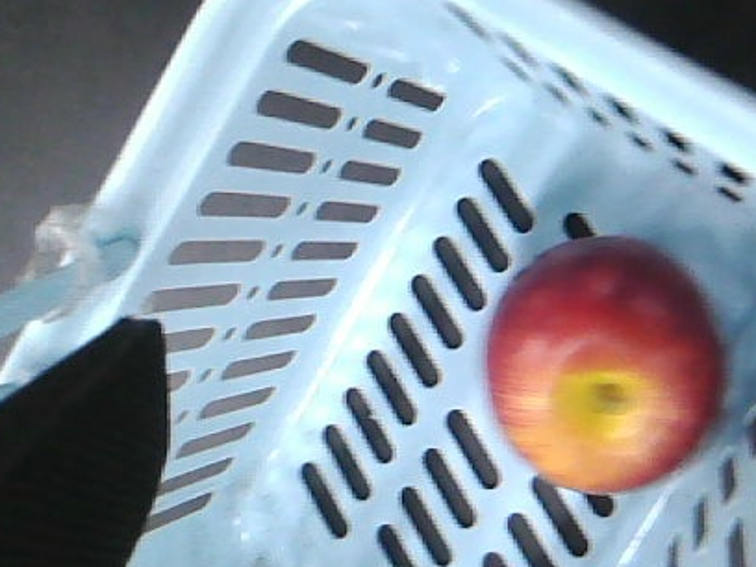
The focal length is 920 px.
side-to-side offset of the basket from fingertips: Left: 2.9 cm.
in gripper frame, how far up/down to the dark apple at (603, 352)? Down: 8.4 cm.
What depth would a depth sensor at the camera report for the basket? 29.6 cm.
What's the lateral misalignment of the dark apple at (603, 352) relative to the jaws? Right: 3.8 cm.
